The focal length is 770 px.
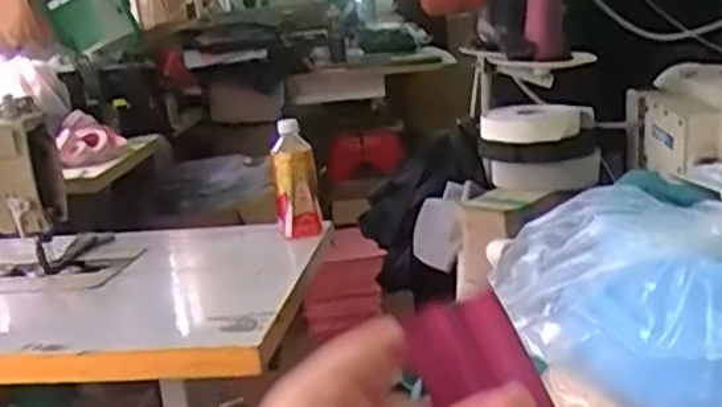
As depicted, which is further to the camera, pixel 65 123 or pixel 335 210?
pixel 335 210

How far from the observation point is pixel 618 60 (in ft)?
3.72

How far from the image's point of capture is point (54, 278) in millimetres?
1058

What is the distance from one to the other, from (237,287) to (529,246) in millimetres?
821

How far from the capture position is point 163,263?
119.1 cm

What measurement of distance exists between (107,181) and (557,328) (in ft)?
5.19

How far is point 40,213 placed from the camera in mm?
1073

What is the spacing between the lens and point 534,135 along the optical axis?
949mm

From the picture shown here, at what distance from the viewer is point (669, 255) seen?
1.387 ft

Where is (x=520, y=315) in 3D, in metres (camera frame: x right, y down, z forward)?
(0.101, 0.071, 0.489)

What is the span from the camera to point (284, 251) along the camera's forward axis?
127.5 cm

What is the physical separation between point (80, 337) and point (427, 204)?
0.55 m

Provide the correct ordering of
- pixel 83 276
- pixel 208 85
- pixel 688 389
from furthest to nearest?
pixel 208 85, pixel 83 276, pixel 688 389

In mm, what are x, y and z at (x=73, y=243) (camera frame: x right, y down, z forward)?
(-457, 64, 1231)

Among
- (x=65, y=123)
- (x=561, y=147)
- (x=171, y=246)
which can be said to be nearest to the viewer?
(x=561, y=147)

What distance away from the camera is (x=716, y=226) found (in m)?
0.42

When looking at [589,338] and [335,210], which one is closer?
[589,338]

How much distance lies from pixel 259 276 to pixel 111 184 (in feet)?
2.52

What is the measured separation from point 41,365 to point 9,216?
0.31 m

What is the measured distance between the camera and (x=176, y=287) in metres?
1.23

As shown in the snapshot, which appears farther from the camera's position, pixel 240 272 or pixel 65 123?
pixel 65 123

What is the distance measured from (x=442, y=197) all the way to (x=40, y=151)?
0.60 m

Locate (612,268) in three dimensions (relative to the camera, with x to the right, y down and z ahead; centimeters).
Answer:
(14.4, 3.7, 44.3)
